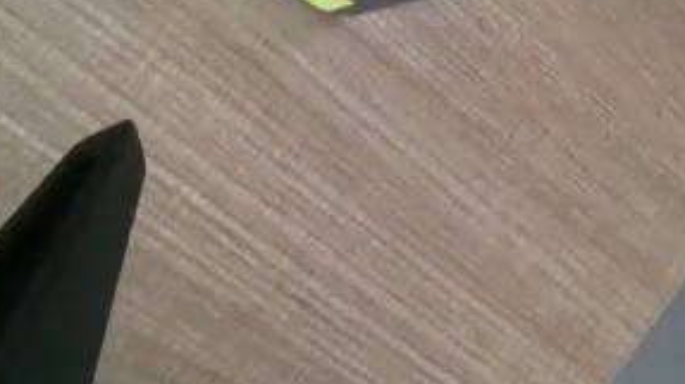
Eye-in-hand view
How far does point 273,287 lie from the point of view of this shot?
It's 8.9 inches away.
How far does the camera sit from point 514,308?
Looks like 9.8 inches.
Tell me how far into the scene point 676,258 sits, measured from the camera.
10.3 inches or so.
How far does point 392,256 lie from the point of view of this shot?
Point 392,256 sits about 9.2 inches away.
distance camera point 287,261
About 8.9 inches.
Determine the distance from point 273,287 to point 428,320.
Approximately 2.0 inches.
